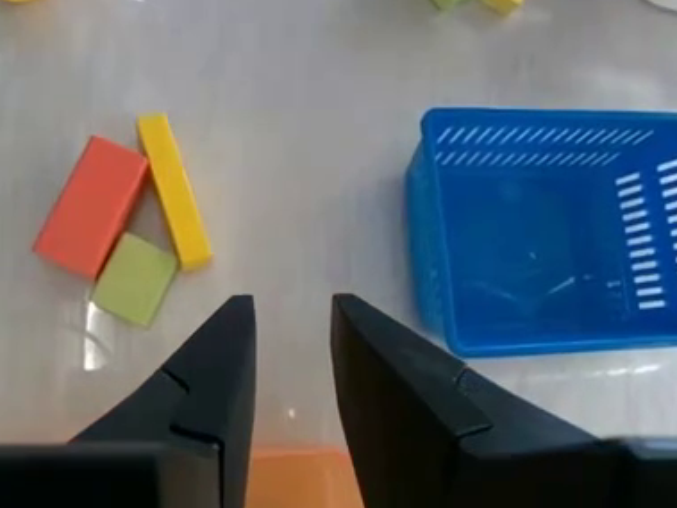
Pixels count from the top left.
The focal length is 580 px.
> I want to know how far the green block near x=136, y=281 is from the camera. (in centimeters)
26.1 cm.
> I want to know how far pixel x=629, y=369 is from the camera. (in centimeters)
34.2 cm.
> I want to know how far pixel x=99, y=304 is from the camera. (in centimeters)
25.6 cm.
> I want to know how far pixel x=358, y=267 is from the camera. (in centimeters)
30.9 cm.
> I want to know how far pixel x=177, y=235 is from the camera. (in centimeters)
26.4 cm.
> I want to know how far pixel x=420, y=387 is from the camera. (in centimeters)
7.2 cm.
